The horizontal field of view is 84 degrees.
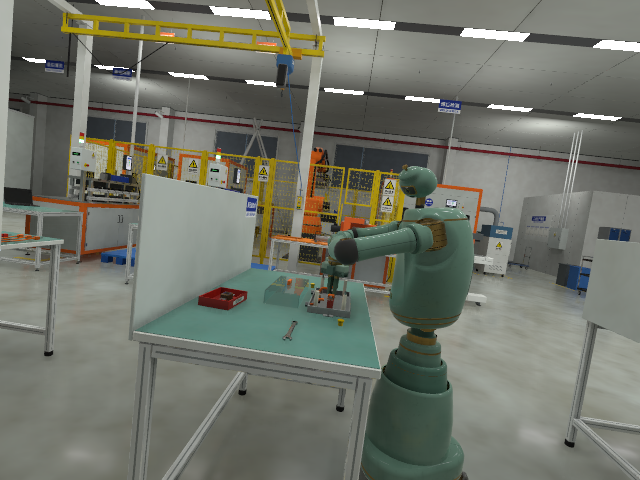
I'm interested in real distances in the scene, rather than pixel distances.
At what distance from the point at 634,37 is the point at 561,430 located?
24.093 feet

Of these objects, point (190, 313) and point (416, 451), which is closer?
point (190, 313)

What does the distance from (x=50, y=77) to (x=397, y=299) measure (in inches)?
666.87

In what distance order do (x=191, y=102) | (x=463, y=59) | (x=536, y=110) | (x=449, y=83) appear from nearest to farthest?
(x=463, y=59), (x=449, y=83), (x=536, y=110), (x=191, y=102)

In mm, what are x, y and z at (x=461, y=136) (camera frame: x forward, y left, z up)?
(14261, -5709, 4176)

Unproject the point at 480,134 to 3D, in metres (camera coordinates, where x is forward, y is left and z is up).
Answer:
(13.617, -6.183, 4.064)

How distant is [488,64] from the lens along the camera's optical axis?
7868 mm

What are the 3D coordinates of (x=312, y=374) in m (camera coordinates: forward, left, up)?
(0.960, 0.020, -0.365)

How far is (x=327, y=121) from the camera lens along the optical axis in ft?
47.744

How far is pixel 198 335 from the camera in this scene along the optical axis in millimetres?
1019

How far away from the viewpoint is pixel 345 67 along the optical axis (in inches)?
353.94

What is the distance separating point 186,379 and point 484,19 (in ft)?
23.766

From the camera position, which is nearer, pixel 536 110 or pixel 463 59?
pixel 463 59

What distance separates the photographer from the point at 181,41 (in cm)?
584.9

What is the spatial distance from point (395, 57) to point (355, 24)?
5.226 feet

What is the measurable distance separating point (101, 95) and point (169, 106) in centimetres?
274.6

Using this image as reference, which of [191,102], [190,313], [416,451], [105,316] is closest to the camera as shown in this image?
[190,313]

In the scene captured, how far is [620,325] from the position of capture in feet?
5.858

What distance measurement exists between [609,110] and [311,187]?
8.495m

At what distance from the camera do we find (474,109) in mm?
10898

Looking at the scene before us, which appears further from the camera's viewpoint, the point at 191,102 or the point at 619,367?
the point at 191,102

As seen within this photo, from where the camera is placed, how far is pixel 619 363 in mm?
3742

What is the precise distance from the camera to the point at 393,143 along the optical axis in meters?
15.285
